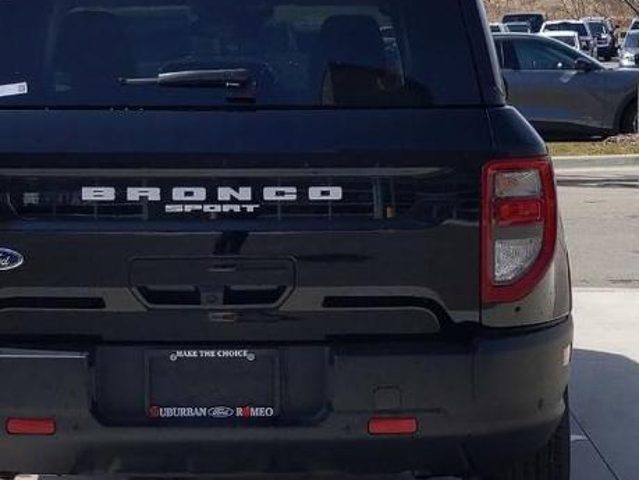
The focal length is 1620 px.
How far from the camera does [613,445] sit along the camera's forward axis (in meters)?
6.86

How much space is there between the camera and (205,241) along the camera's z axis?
14.6 ft

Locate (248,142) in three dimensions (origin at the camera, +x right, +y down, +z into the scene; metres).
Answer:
(-0.20, -0.27, 4.46)

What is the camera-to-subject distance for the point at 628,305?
10094mm

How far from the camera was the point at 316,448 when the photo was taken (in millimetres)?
4534

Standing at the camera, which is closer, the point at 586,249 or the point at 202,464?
the point at 202,464

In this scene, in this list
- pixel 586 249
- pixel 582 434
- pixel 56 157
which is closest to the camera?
pixel 56 157

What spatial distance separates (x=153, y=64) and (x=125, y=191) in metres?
0.43

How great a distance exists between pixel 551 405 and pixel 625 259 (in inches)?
301

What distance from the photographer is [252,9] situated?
4.79 m

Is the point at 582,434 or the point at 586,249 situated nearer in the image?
the point at 582,434

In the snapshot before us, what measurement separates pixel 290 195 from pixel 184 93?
0.44 meters

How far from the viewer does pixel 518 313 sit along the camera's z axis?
465 centimetres

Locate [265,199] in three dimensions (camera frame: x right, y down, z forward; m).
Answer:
(-0.15, -0.11, 4.47)

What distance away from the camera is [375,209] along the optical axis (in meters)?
4.51

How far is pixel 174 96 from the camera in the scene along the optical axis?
4.59 m

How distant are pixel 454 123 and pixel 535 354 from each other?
70cm

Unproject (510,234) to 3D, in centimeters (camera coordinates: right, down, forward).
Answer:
(53, -2, 460)

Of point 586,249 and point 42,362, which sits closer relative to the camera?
point 42,362

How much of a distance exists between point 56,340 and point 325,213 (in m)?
0.83

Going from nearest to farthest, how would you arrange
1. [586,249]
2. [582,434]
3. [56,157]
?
[56,157] → [582,434] → [586,249]

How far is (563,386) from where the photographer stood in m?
4.89

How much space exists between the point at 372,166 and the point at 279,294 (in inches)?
17.2
